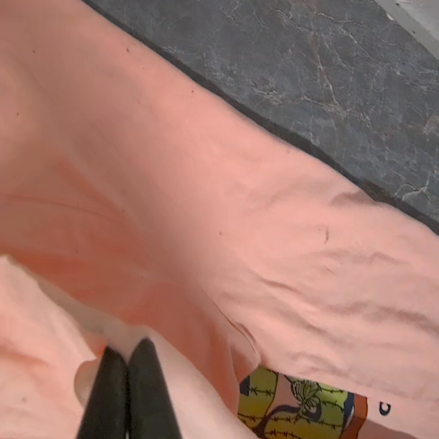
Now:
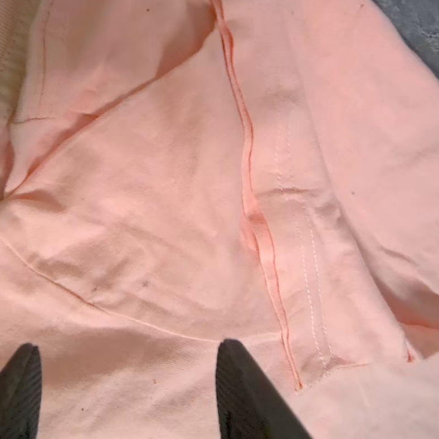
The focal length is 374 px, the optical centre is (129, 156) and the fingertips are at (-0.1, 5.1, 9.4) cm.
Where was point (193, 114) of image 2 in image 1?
[58, 183]
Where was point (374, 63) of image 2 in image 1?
[214, 131]
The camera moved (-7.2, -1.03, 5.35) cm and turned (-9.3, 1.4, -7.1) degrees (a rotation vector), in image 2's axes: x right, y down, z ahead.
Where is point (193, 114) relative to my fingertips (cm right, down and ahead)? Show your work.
In image 1: (58, 183)
Lens distortion: small
Corrected for the turn = (58, 183) rotated by (9.3, -1.4, 7.1) degrees = (49, 113)
Parallax in x = 49 − 193 = -144 px
Pixels from centre = 49 − 129 = -80 px
Depth = (focal length × move right − pixels from centre × move ahead) / parallax = (374 × (-7.2) − (-80) × 5.35) / (-144) = (-2692.8 − (-428)) / (-144) = -2264.8 / (-144) = 15.7 cm
Right of the camera ≈ 2.7 cm
Down from the camera ≈ -1.6 cm
Offset = (right, down, depth) − fingertips = (2.7, -1.6, 15.7) − (-0.1, 5.1, 9.4) = (2.8, -6.7, 6.3) cm
Between the fingers? no
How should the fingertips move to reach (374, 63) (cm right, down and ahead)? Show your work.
In image 1: (214, 131)
Lens distortion: small
Corrected for the turn = (214, 131) rotated by (9.3, -1.4, 7.1) degrees = (212, 80)
Parallax in x = 212 − 374 = -162 px
Pixels from centre = 212 − 129 = 83 px
Depth = (focal length × move right − pixels from centre × move ahead) / parallax = (374 × (-7.2) − 83 × 5.35) / (-162) = (-2692.8 − 444.05) / (-162) = -3136.85 / (-162) = 19.4 cm
Right of the camera ≈ 12.8 cm
Down from the camera ≈ -4.4 cm
Offset = (right, down, depth) − fingertips = (12.8, -4.4, 19.4) − (-0.1, 5.1, 9.4) = (12.9, -9.5, 10.0) cm
Between the fingers? no
